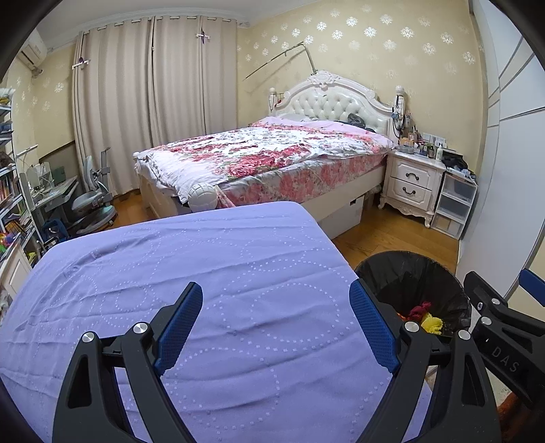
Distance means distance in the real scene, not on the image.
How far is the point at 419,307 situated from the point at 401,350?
416mm

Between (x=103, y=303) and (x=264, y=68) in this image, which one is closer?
(x=103, y=303)

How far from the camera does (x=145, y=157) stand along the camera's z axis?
3.988 ft

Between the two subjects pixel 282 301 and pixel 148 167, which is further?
pixel 148 167

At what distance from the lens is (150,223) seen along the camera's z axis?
42.1cm

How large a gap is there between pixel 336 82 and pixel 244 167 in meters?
1.97

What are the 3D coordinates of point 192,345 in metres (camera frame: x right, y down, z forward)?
(-0.090, 0.126, 0.189)

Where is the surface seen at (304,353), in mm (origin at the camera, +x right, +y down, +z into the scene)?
(29, 125, 182)

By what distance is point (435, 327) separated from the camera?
1.004 feet

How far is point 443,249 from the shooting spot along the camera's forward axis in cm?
123.5

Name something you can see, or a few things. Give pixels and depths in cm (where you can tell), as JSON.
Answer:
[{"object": "flowered bed", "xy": [272, 157], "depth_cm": 84.1}, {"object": "bare purple cloth", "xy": [238, 272], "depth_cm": 28.7}, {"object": "bin", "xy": [408, 272], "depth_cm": 39.7}, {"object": "desk chair", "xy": [91, 201]}]

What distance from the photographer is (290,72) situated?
2.28 metres

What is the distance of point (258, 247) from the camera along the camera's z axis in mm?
334

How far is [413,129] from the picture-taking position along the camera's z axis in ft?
5.05

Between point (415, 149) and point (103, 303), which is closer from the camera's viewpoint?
point (103, 303)

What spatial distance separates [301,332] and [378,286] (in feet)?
0.88

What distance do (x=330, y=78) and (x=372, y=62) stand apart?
54.7 cm

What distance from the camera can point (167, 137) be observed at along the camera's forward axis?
7.805 feet
